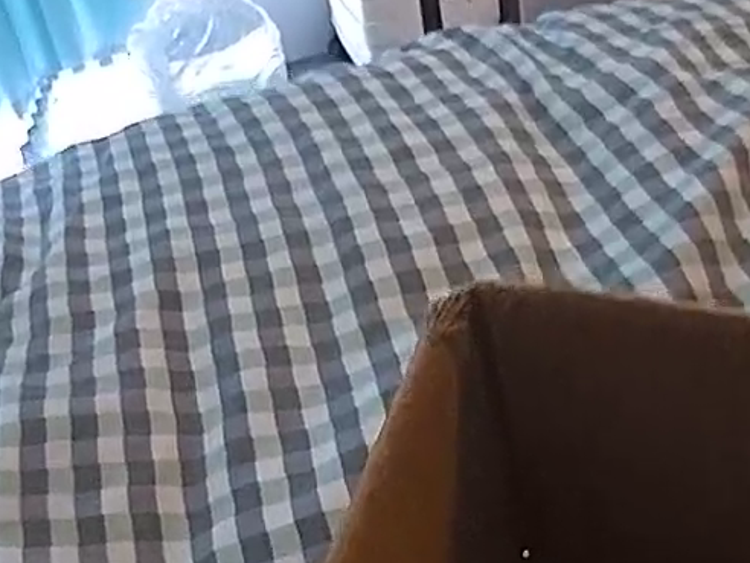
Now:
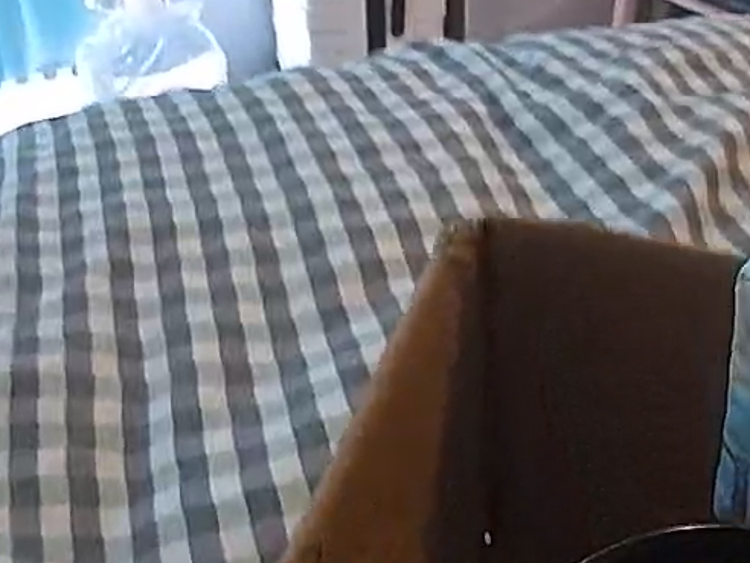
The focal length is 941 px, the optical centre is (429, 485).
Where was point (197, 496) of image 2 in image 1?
[252, 526]
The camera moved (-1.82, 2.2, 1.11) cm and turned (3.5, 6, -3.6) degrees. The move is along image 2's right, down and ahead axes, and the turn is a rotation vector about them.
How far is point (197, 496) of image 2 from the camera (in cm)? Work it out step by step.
Same point in image 1: (252, 526)
Lens distortion: small
Corrected for the turn = (252, 526) rotated by (-3.5, -6, 3.6) degrees = (142, 571)
Parallax in y = 571 - 496 = 75 px
Pixels from centre = 571 - 485 = 86 px
Depth = (focal length * move down - pixels from centre * move ahead) / parallax = (941 * 2.2 - 86 * 1.11) / 75 = (2070.2 - 95.46) / 75 = 1974.74 / 75 = 26.3 cm
